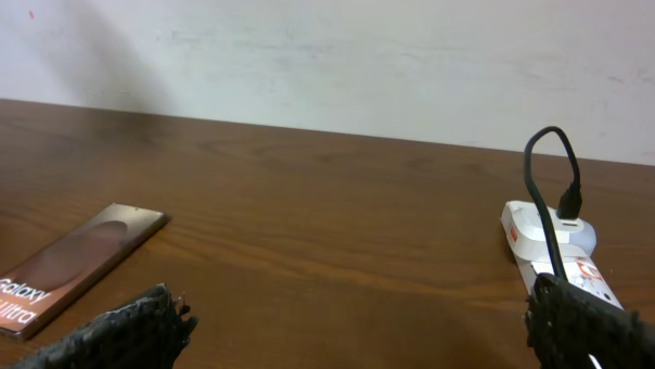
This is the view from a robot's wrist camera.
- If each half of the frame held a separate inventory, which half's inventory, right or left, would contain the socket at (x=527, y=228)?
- Right
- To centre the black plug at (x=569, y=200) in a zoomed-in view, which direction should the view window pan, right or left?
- Right
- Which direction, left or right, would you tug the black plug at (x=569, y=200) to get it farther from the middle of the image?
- Right
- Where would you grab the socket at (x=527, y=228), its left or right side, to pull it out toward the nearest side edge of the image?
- Right
